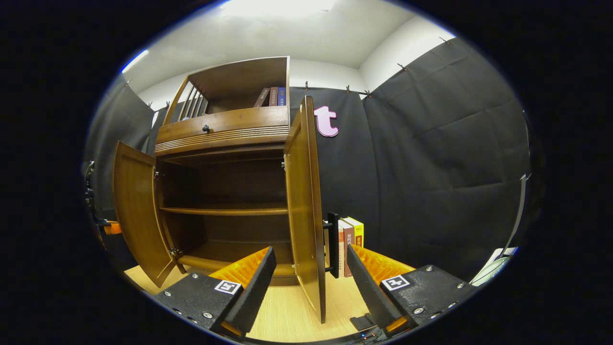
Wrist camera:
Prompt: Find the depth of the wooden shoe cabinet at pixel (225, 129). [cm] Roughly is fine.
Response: Roughly 44 centimeters

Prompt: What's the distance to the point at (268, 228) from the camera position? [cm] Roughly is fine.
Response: Roughly 82 centimeters

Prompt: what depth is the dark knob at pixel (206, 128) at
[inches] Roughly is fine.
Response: Roughly 16 inches

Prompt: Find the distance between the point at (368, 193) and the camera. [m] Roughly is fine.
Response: Roughly 1.11 meters

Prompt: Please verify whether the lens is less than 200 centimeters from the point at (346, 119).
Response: Yep

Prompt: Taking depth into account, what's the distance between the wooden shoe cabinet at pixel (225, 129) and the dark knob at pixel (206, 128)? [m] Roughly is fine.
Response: Roughly 0.07 meters

